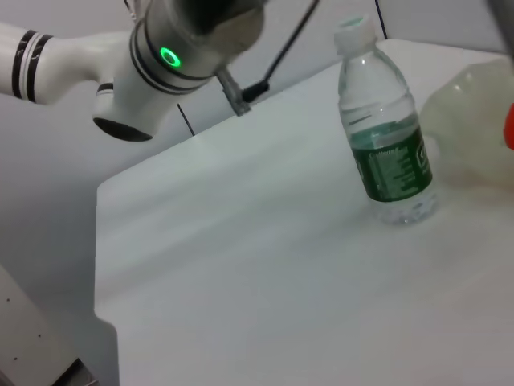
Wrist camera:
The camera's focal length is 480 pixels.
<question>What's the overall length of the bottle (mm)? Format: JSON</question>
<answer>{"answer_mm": 179}</answer>
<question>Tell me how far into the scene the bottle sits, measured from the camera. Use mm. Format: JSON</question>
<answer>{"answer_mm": 386}</answer>
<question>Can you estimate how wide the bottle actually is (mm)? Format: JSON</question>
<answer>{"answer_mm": 57}</answer>
